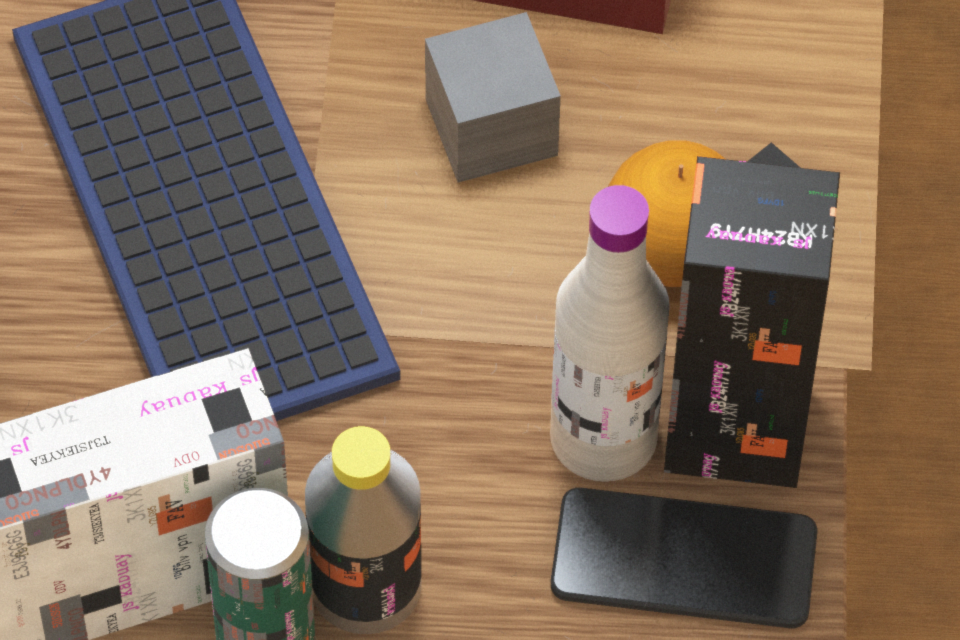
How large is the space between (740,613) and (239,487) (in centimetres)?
28.8

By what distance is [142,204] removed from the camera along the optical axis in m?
2.275

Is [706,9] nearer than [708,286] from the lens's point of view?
No

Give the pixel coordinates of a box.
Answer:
[750,320]

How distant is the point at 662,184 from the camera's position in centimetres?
221.4

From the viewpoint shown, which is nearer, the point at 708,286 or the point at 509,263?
the point at 708,286

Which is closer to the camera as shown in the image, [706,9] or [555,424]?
[555,424]

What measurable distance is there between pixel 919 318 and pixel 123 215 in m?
1.176

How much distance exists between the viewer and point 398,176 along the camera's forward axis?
2.306m

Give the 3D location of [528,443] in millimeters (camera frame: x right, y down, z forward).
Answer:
(27, 69, 2215)

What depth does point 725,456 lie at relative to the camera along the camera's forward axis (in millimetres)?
2181

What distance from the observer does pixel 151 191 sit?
2282mm

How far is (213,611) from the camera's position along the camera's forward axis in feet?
6.881

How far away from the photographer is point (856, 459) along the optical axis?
322.9cm

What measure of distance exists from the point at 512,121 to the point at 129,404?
0.332m

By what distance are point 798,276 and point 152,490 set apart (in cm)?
34.8

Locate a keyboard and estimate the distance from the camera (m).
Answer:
(204, 197), 2.281 m

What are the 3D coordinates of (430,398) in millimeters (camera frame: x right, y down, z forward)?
(-28, 44, 2230)

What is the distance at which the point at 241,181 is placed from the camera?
2284 millimetres
